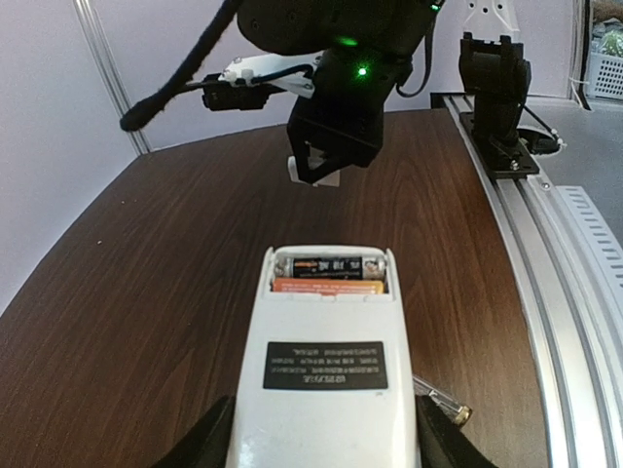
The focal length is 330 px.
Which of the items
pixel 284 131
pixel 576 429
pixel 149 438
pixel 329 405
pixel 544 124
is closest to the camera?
pixel 329 405

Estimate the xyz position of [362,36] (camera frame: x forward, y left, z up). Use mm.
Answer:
(135, -21, 99)

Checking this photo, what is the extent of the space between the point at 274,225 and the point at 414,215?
0.152 meters

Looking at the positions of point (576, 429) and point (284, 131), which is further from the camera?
point (284, 131)

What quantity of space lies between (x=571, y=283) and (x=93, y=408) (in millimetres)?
432

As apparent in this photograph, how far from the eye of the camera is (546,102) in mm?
488

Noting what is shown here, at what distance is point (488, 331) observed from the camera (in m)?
0.214

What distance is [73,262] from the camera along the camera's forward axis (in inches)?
16.24

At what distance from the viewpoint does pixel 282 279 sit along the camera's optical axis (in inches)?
5.05

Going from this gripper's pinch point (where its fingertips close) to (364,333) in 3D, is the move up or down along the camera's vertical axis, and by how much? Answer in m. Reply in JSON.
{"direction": "up", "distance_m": 0.024}

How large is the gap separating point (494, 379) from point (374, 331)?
14.3 cm

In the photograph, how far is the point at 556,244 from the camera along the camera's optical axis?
10.01 inches

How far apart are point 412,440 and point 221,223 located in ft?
1.159

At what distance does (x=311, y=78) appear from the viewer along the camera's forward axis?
21.6cm

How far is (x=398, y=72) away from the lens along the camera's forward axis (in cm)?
18.9

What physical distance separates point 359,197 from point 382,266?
9.76 inches

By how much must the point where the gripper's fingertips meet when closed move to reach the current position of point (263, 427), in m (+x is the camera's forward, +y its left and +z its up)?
(-0.014, 0.016, 0.003)

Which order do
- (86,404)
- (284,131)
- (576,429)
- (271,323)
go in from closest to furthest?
(271,323), (576,429), (86,404), (284,131)

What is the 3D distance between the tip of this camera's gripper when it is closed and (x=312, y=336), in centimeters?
2.5

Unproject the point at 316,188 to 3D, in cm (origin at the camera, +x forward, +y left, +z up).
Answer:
(40.2, 0.4, 6.8)

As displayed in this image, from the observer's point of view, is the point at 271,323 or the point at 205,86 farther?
the point at 205,86

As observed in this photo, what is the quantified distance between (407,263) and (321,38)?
0.205 meters

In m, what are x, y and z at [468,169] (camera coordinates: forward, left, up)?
(0.372, -0.185, 0.092)

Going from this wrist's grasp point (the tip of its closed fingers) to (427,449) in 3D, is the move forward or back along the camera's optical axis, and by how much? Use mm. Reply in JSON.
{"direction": "back", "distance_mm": 21}

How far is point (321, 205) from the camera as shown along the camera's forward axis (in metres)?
0.373

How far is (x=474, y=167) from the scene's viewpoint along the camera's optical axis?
374mm

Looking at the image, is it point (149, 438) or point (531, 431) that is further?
point (149, 438)
